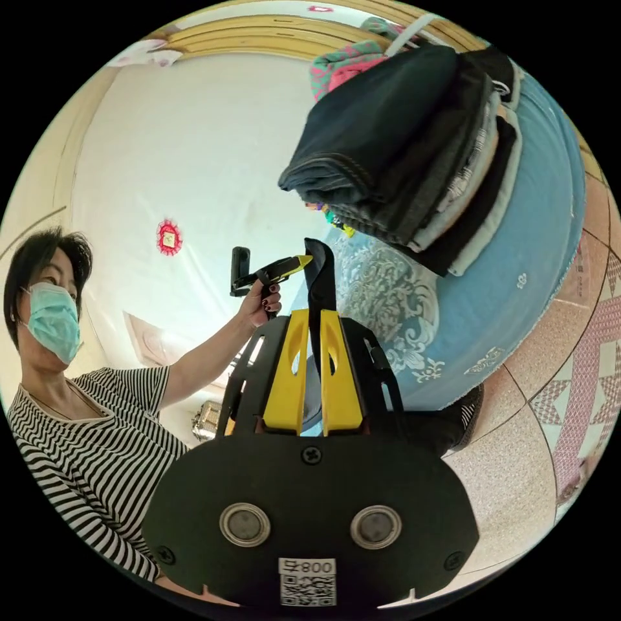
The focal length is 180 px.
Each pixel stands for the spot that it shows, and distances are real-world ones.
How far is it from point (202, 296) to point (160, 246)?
1.815 ft

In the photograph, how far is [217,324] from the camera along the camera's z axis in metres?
1.708

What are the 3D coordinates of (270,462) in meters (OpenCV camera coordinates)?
(-0.011, 0.042, 0.043)

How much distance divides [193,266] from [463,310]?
152.9 centimetres

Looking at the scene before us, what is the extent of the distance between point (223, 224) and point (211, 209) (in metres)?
0.126

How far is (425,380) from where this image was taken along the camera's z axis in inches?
13.35

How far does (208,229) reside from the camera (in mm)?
1014

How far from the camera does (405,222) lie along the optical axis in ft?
0.567

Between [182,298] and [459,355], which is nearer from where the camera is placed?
[459,355]

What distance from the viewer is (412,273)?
361mm

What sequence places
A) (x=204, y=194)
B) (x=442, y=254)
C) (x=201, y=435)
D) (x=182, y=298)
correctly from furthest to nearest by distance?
1. (x=201, y=435)
2. (x=182, y=298)
3. (x=204, y=194)
4. (x=442, y=254)

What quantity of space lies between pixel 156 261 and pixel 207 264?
436 millimetres

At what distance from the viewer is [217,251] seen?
1.145m

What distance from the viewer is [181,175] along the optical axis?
0.708 m

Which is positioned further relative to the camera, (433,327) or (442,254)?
(433,327)

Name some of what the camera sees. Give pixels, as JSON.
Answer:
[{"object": "shirt", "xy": [84, 440]}, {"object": "black pants", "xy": [320, 272]}]

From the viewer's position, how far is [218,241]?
109.3 centimetres

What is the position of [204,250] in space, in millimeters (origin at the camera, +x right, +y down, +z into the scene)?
(-738, -470, 1121)
